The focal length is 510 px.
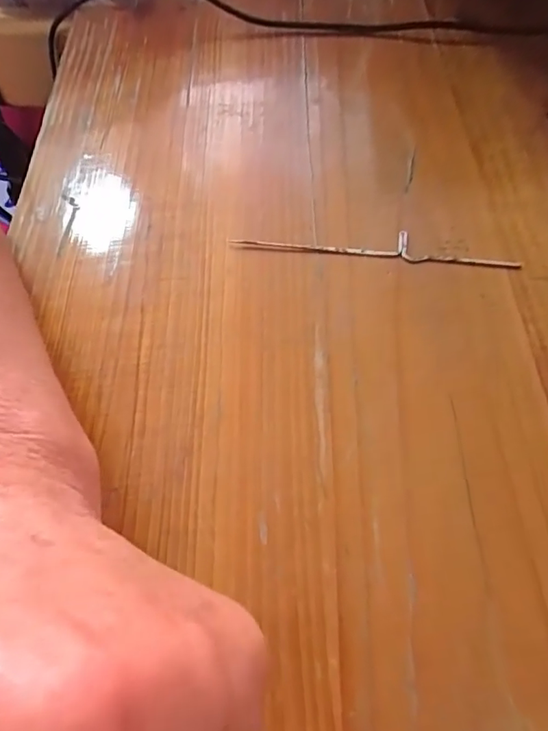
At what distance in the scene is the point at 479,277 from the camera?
213mm

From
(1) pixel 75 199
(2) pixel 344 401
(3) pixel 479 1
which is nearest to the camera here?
(2) pixel 344 401

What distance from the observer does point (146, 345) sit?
202mm

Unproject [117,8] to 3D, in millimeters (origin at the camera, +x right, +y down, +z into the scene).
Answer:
(-101, -230, 327)

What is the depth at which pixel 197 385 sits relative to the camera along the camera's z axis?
0.626ft

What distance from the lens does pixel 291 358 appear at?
0.644 ft

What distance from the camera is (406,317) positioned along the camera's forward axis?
201 mm

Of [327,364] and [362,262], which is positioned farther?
[362,262]

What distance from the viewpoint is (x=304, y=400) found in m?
0.189

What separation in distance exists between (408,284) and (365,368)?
0.046m

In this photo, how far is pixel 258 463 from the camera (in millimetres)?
177

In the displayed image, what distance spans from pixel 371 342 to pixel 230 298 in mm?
62

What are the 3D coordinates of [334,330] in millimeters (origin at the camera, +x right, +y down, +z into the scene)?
(24, -14, 199)

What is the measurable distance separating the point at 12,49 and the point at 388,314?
0.370 m

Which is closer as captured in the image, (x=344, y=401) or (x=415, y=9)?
(x=344, y=401)

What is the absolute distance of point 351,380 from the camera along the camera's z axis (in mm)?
190

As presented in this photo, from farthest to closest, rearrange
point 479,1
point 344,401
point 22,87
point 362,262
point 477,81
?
point 22,87
point 479,1
point 477,81
point 362,262
point 344,401

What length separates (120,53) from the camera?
0.298 metres

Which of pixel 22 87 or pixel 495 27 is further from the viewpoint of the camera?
pixel 22 87

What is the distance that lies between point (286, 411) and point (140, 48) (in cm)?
24.6

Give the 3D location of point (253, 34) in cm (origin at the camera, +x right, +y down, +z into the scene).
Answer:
(-1.2, -19.9, 30.6)

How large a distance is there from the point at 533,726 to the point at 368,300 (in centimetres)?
14.6

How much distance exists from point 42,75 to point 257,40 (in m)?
0.190
